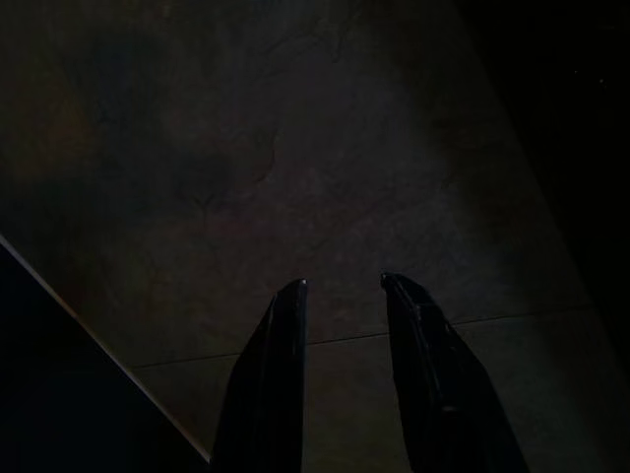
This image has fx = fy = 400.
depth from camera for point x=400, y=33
19.0 centimeters
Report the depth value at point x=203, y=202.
27.4 centimeters
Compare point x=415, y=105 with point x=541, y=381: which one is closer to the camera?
Point x=415, y=105
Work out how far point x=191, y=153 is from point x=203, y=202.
3.4 centimeters
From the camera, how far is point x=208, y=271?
29.7 centimeters
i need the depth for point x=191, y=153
26.1 centimeters
